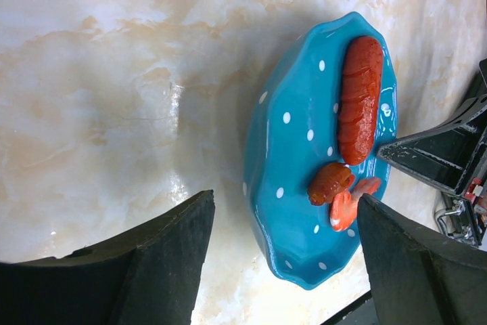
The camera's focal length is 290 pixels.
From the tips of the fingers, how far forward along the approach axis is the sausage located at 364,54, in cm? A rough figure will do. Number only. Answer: 11
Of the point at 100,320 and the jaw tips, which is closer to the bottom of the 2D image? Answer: The point at 100,320
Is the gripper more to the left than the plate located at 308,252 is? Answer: Yes
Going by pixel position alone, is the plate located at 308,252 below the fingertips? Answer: Yes
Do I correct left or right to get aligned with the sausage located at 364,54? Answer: right
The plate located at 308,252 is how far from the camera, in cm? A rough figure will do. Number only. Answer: 23
